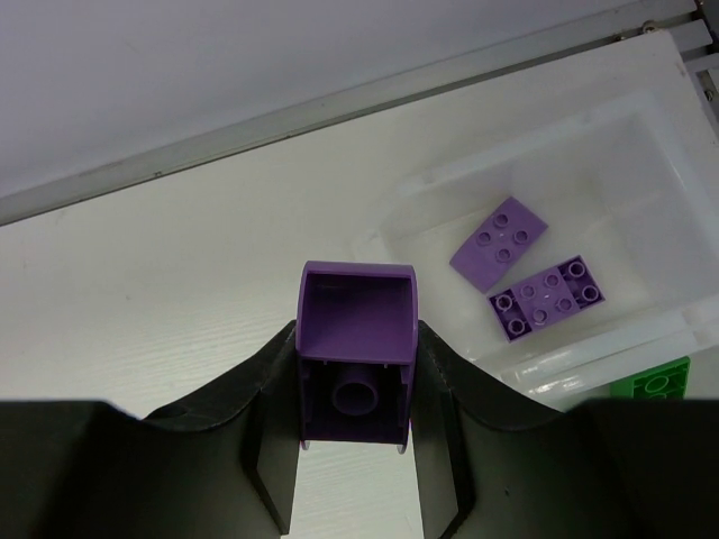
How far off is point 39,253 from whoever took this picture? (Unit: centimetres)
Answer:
36.4
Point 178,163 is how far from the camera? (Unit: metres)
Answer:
0.363
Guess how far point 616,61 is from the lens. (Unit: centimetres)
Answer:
31.1
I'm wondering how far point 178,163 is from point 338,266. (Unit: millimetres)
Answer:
288
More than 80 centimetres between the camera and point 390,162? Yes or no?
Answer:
no
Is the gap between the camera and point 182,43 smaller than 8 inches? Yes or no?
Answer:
no
